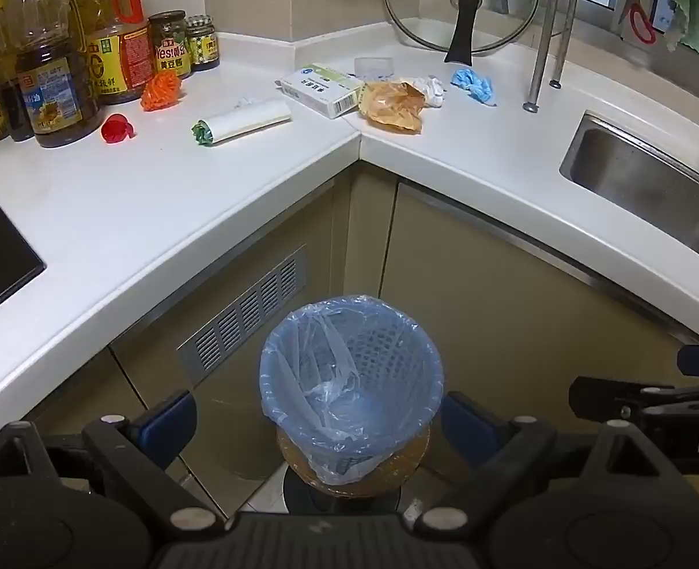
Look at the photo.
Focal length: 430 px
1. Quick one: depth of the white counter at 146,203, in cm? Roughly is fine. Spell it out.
Thirty-nine centimetres.
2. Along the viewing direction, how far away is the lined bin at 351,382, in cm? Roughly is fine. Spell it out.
Seventy-two centimetres.
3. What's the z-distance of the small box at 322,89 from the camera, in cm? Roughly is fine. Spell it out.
Fifty-four centimetres.
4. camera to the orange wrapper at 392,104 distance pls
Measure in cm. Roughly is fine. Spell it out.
Fifty centimetres.
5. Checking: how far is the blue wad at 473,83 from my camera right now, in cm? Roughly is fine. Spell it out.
Sixty-five centimetres.
